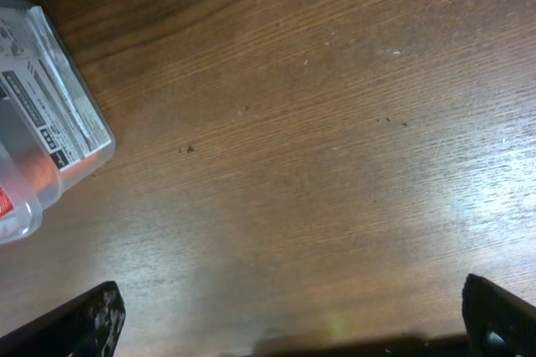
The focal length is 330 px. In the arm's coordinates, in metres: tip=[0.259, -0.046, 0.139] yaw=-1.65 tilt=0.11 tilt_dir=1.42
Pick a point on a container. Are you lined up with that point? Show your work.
Container: at (35, 132)
Where the gripper would land: (304, 144)
Gap right in the image ≈ -0.146 m
Gap up in the image ≈ 0.022 m
Image right, in the arm's axes = (cos(yaw), sin(yaw)) = (cos(-1.65), sin(-1.65)) = (-0.079, -0.997)
Image up, in the arm's axes = (-sin(yaw), cos(yaw)) = (0.997, -0.079)
Move = gap right × image right + gap up × image up = -0.146 × (-0.079, -0.997) + 0.022 × (0.997, -0.079) = (0.033, 0.144) m
New position = tip + move = (0.259, -0.046) + (0.033, 0.144) = (0.292, 0.098) m
Length of the move = √(0.033² + 0.144²) = 0.148 m
Lined up (within 0.02 m)? 0.148 ≥ 0.02, so no
